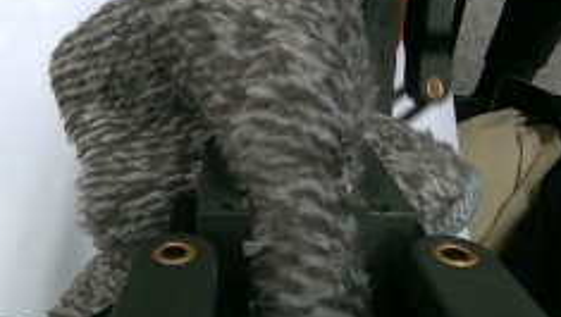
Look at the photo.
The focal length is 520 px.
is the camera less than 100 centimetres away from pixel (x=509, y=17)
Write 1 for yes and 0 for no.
1

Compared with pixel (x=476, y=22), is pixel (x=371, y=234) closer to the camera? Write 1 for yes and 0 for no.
1

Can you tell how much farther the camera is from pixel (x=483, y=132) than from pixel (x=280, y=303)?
35.5 centimetres.

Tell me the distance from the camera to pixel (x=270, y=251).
7.4 centimetres.

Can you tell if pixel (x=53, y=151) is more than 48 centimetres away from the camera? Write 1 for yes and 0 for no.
0

